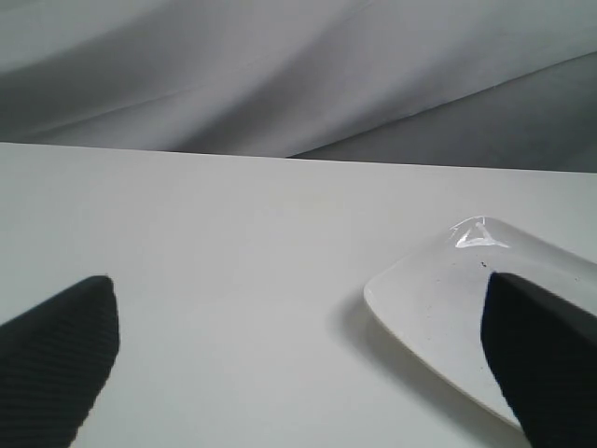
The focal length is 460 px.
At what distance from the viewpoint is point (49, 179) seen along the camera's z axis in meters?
0.519

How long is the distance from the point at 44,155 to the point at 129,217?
0.186 meters

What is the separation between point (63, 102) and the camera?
0.691m

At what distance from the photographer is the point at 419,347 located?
0.349 meters

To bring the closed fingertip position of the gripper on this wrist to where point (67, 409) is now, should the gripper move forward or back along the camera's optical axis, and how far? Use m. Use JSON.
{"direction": "back", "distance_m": 0.023}

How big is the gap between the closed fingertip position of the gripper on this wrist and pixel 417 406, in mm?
230

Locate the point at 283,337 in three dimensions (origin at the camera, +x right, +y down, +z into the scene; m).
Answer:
(-0.011, 0.103, 0.355)

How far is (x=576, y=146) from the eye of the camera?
2.686 ft

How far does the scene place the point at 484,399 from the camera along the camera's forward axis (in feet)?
1.024

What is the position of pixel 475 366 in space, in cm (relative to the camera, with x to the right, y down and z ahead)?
(13.1, 12.0, 34.0)

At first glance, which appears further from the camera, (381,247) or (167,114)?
(167,114)

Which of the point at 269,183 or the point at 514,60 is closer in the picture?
the point at 269,183

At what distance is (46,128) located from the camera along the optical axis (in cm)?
71.0

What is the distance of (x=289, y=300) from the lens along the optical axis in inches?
15.35

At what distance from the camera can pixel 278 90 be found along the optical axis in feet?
2.289

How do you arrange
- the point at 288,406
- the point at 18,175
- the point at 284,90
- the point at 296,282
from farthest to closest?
the point at 284,90, the point at 18,175, the point at 296,282, the point at 288,406

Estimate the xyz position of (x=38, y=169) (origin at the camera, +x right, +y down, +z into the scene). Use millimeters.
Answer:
(-298, -39, 536)

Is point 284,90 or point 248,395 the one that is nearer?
point 248,395

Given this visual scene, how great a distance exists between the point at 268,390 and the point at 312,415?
0.113 ft

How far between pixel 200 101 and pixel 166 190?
0.228m

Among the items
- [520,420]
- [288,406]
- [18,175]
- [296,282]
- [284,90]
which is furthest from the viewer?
[284,90]

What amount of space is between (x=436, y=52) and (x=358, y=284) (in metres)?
0.440

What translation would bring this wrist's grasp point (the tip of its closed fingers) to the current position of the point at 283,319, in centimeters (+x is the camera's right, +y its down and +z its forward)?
(-1.3, 6.2, 25.1)

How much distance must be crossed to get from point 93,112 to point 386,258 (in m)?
0.506

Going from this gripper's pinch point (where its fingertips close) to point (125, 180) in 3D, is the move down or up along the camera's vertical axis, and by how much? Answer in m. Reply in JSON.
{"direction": "up", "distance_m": 0.058}

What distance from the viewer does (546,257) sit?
45.7cm

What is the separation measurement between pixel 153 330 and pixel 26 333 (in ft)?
0.923
